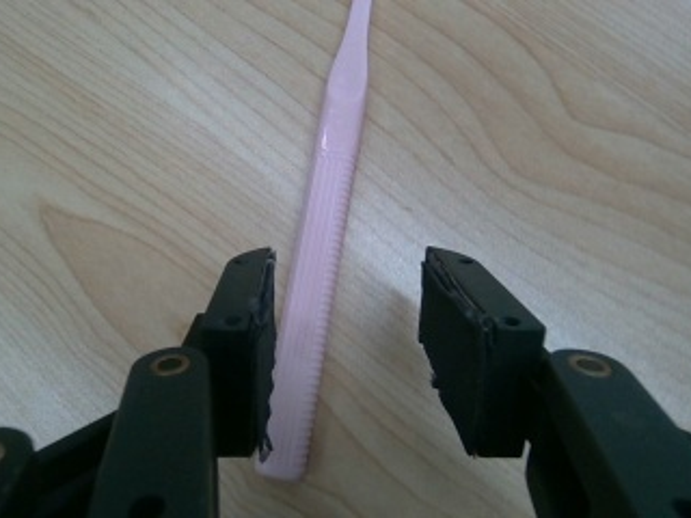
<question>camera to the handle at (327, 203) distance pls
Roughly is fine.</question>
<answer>about 5in</answer>
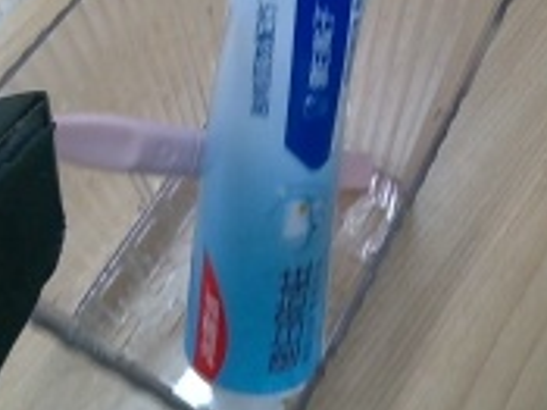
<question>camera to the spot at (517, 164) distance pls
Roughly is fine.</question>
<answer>about 9in</answer>
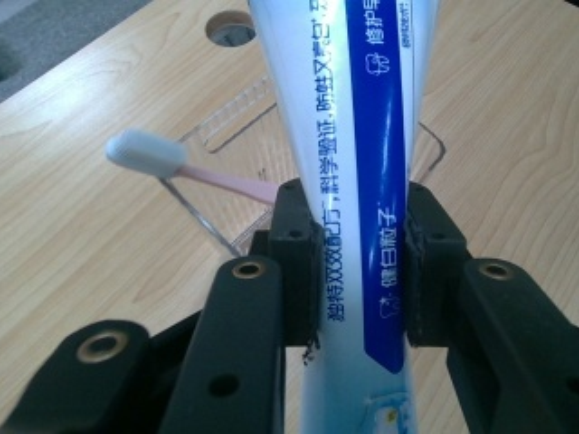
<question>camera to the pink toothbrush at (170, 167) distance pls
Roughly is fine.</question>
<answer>about 7in</answer>
